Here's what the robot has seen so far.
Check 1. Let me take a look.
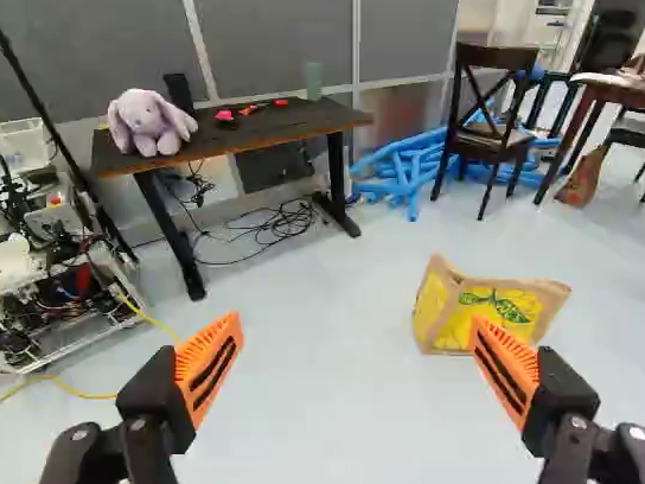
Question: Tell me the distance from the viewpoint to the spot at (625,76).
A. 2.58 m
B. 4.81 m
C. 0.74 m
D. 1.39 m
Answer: D

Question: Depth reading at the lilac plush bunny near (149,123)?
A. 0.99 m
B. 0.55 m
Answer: A

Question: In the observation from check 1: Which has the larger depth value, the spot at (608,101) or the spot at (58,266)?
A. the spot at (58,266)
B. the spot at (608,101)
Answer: B

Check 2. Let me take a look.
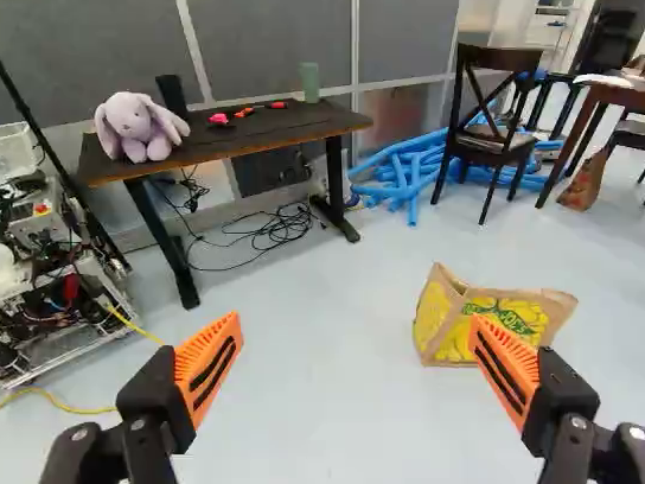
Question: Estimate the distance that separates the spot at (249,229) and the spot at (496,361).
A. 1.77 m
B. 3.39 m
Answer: A

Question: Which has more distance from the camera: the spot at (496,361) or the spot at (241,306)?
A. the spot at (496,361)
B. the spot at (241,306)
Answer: B

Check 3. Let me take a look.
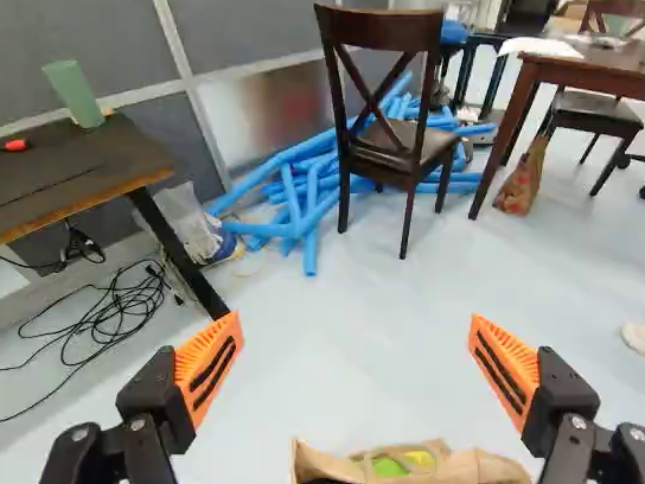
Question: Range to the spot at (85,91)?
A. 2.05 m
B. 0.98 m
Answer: B

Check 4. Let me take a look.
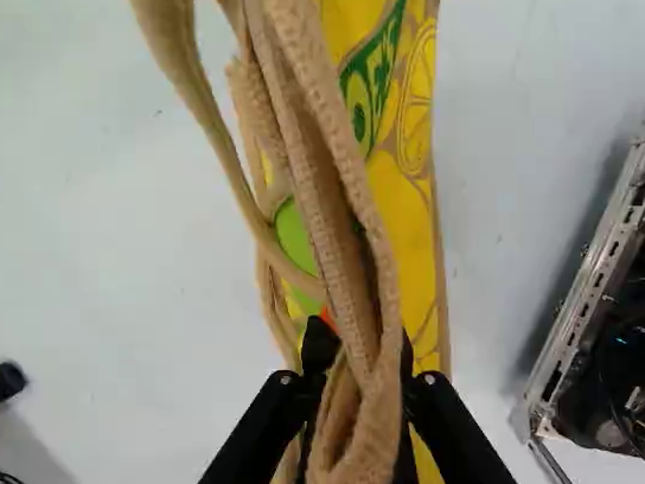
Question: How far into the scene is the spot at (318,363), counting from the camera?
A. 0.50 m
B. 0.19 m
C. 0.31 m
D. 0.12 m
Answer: D

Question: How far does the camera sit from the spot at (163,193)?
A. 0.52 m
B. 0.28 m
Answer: A

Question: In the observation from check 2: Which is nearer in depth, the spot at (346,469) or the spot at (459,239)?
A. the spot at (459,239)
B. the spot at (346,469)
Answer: B

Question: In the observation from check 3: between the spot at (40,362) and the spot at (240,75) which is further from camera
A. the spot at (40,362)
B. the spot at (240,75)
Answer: B

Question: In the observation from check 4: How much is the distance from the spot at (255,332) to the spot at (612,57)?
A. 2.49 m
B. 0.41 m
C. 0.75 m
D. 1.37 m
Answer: C

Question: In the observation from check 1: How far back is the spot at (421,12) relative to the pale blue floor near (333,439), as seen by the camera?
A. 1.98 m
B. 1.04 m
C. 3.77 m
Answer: B

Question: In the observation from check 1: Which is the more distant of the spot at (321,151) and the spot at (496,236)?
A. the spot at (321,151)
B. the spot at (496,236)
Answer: A

